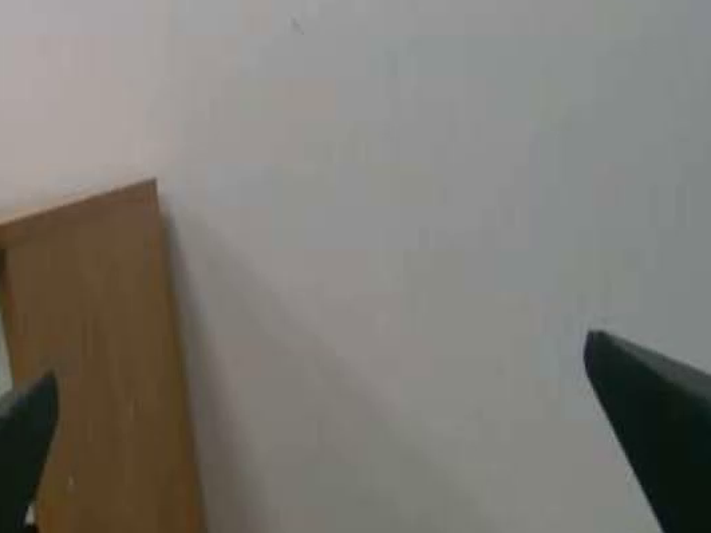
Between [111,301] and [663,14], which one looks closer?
[111,301]

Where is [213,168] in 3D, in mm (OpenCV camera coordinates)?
(-165, -85, 749)

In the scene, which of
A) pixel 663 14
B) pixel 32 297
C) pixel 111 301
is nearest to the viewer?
pixel 32 297

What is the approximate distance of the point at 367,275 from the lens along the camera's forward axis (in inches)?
29.98

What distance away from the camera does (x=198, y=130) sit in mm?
744

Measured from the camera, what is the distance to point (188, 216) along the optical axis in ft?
2.480

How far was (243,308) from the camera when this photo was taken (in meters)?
0.769

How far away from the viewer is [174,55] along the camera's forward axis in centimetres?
73.3

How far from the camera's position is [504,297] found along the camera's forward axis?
76.1 centimetres

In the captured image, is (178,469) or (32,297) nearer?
(32,297)

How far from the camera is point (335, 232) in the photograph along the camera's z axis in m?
0.756

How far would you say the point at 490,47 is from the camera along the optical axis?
28.61 inches

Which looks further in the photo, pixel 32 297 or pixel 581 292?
pixel 581 292

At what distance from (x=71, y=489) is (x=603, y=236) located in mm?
578

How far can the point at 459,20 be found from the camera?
2.375 feet

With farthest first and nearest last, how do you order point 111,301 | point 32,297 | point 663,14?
point 663,14, point 111,301, point 32,297

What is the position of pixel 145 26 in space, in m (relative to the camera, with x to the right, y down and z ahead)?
(-0.240, -0.205, 0.730)

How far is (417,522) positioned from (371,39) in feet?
1.413

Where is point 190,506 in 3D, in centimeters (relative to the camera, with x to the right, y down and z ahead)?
(-19.7, 21.6, 75.4)

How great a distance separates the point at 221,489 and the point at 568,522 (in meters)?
0.419

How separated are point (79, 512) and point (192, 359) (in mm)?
295

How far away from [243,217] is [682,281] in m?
0.487

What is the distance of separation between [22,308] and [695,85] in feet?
2.206
